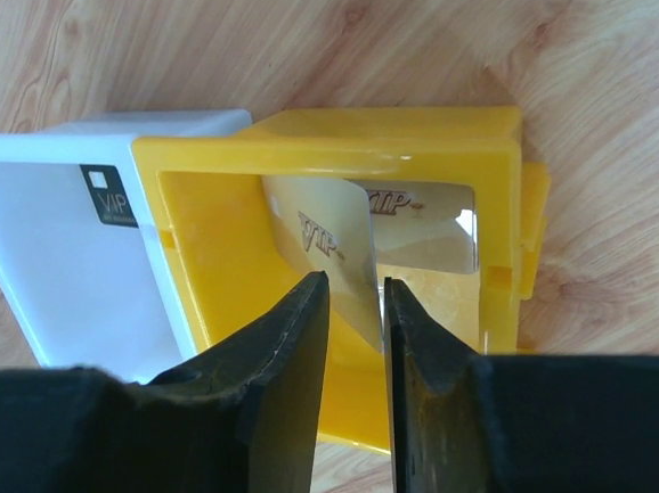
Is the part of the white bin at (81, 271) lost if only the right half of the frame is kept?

yes

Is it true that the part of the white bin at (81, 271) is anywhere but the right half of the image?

yes

